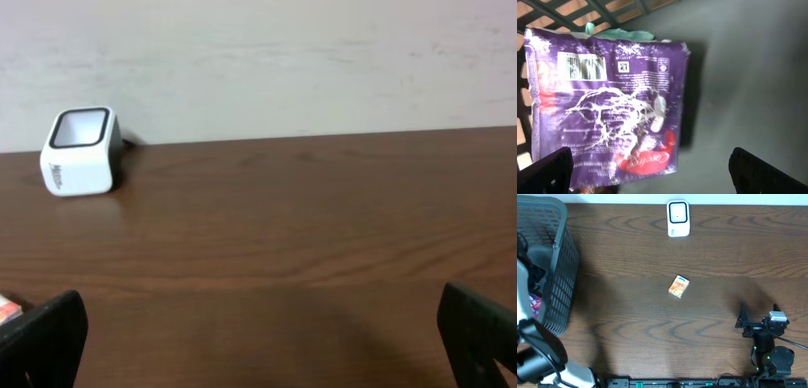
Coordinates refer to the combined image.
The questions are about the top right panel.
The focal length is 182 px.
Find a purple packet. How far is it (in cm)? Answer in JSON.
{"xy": [607, 104], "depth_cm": 13.7}
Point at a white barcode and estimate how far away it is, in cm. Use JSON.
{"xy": [582, 66], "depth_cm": 12.8}
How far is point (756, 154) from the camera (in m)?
0.196
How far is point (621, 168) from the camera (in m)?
0.150
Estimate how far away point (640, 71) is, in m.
0.139
